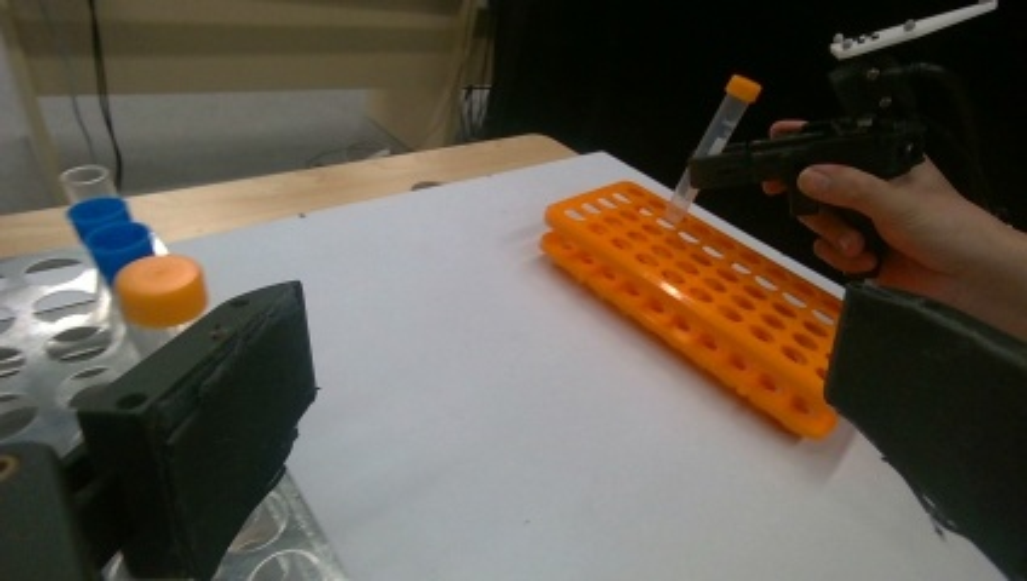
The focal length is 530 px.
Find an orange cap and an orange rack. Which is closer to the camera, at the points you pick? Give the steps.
Orange cap: at (158, 284), depth ≈ 14.0 cm
Orange rack: at (739, 313), depth ≈ 34.7 cm
Compare the depths: 14.0 < 34.7
Closer: orange cap
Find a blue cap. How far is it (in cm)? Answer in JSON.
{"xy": [119, 243], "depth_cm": 15.9}
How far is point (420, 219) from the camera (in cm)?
44.2
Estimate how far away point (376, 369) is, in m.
0.30
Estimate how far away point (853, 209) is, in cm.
33.5
